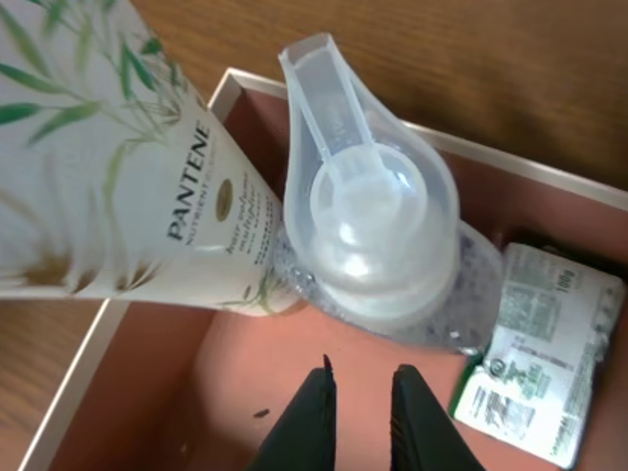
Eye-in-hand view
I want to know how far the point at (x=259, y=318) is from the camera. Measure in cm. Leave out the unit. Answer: 26.6
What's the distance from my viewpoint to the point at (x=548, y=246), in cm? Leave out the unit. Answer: 23.2
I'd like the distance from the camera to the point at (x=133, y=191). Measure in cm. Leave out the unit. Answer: 11.3
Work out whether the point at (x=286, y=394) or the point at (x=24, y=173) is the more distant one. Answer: point at (x=286, y=394)
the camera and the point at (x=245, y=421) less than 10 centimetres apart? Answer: No
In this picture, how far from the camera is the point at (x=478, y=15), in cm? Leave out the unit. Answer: 28.4
